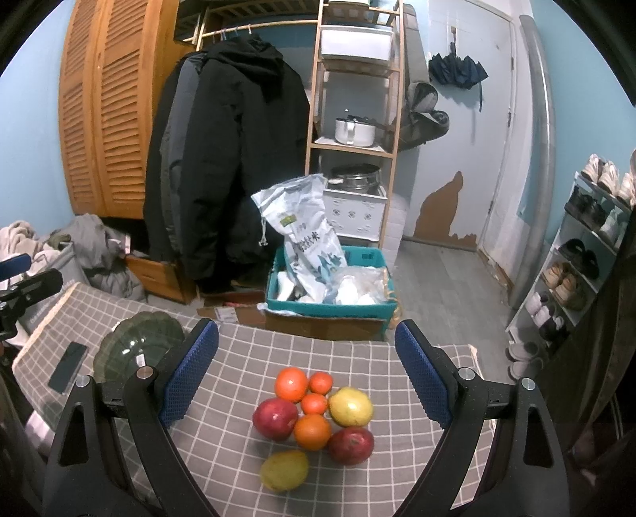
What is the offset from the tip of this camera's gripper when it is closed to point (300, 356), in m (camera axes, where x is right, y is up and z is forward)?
(-0.015, -0.160, 0.332)

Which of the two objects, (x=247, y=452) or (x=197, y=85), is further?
(x=197, y=85)

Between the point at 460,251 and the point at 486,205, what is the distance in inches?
16.45

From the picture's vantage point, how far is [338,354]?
45.8 cm

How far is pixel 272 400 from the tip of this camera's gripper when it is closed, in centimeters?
27.8

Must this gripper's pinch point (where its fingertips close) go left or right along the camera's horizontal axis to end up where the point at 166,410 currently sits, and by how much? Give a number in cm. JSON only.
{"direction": "left", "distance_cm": 4.7}

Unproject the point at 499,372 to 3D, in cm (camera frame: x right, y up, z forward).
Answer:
(86.6, -51.6, 76.0)

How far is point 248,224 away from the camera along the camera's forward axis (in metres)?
0.737

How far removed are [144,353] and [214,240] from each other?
0.404 metres

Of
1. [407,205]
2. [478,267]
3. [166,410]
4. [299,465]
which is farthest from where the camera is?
[478,267]

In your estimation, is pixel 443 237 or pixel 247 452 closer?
pixel 247 452

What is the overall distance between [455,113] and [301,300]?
1506mm

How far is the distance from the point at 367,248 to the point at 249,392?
60.7 centimetres

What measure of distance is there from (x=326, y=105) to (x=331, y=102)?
0.073 feet

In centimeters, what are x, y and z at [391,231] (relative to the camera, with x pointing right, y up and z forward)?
(42.6, 13.1, 119.7)

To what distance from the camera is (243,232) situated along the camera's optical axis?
76.0 centimetres

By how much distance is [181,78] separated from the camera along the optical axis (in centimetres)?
52.4

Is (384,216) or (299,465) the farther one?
(384,216)

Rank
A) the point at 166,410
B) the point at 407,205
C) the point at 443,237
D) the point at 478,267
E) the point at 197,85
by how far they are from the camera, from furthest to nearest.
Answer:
the point at 443,237 > the point at 478,267 > the point at 407,205 > the point at 197,85 > the point at 166,410

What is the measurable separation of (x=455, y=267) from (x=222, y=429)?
64.20 inches

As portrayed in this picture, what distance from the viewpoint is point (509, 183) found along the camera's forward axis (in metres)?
1.228

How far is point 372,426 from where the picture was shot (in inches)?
13.68

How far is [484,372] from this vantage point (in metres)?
0.774

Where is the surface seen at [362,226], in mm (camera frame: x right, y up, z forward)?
(191, 109, 835)

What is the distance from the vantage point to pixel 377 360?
0.452 metres

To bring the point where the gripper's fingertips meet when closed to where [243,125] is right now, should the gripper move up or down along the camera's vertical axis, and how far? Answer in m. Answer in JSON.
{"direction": "up", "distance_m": 0.406}

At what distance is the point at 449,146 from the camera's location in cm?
130.0
